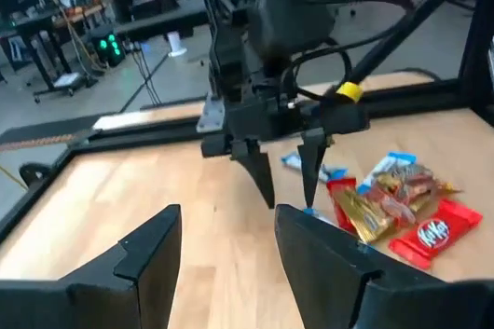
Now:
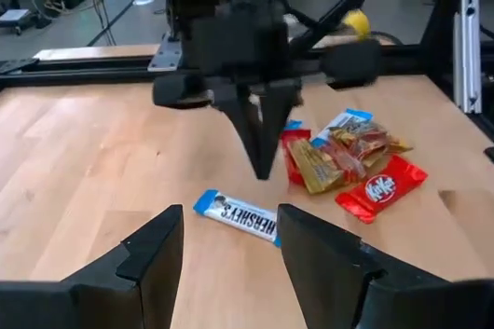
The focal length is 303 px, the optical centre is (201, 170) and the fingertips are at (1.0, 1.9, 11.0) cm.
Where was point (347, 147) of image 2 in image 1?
[392, 193]
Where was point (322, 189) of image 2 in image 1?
[375, 237]
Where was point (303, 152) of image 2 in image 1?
[350, 200]
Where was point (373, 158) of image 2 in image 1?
[419, 203]
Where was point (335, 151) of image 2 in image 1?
[381, 197]
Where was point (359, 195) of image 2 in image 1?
[412, 241]
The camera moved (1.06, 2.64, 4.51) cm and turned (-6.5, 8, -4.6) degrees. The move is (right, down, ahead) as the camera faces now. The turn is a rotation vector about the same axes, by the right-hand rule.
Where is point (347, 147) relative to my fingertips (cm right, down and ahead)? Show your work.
Same point in image 1: (392, 193)
Lens distortion: small
Without the rotation = (392, 193) rotated by (6.5, -8, 4.6) degrees = (336, 171)
Shift in y = 171 − 147 = 24 px
Pixels from centre = 171 − 170 = 1 px
Depth = (focal length × move down − pixels from centre × move ahead) ÷ shift = (303 × 2.64 − 1 × 4.51) ÷ 24 = (799.92 − 4.51) ÷ 24 = 795.41 ÷ 24 = 33.1 cm
Right of the camera = (x − centre x) × depth ÷ focal length = (347 − 201) × 33.1 ÷ 303 = 15.9 cm
Down from the camera = (y − centre y) × depth ÷ focal length = (147 − 170) × 33.1 ÷ 303 = -2.5 cm
From the fingertips = (right, down, depth) − fingertips = (15.9, -2.5, 33.1) − (1.0, 1.9, 11.0) = (14.9, -4.4, 22.1) cm
Would closing now pinch that exact spot? no
